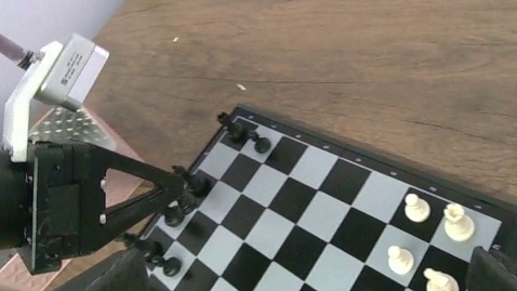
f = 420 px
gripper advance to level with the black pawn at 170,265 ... 190mm
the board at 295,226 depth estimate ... 322mm
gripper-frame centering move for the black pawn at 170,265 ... left by 110mm and down by 179mm
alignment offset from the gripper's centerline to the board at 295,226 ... left by 7mm and down by 135mm
